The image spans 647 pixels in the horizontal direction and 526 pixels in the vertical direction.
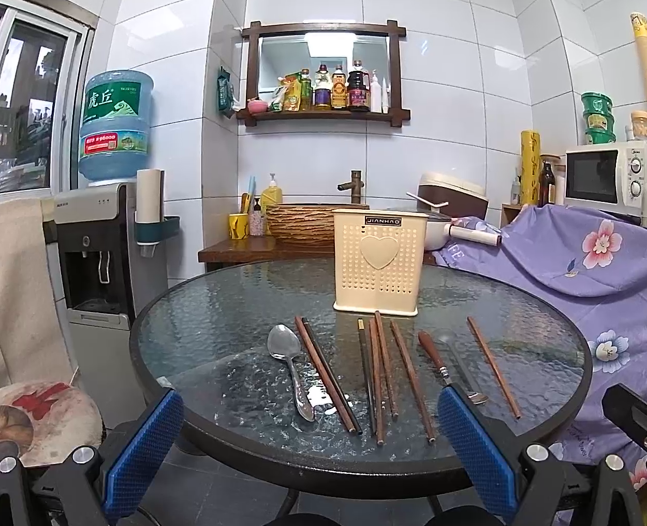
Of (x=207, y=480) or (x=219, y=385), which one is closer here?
(x=219, y=385)

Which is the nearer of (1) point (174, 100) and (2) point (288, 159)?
(1) point (174, 100)

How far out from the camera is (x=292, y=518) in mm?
266

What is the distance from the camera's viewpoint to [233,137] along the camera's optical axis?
1328 mm

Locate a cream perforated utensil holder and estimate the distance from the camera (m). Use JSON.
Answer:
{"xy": [380, 264], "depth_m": 0.467}

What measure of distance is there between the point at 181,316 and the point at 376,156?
3.869 ft

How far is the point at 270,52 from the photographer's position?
129.6 cm

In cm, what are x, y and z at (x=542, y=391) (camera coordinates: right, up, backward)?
(23.7, -12.8, -25.9)

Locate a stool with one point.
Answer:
[28, 425]

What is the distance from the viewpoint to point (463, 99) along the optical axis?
129.2cm

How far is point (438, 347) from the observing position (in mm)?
374

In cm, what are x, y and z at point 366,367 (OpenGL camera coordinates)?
(4.7, -11.0, -32.3)

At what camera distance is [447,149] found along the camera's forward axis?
4.441ft

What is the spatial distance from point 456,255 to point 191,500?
3.864 ft

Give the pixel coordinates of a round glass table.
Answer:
[219, 306]

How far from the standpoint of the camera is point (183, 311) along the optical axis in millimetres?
473

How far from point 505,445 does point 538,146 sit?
153.9 cm

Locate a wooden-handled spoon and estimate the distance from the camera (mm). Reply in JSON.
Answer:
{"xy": [437, 358], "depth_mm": 328}

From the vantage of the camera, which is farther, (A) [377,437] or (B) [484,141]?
(B) [484,141]

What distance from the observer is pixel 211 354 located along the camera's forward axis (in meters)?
0.342

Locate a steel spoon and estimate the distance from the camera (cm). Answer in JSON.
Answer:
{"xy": [289, 363], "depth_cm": 32.7}

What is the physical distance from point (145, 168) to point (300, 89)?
72.7 cm

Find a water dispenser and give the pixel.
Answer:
(98,254)
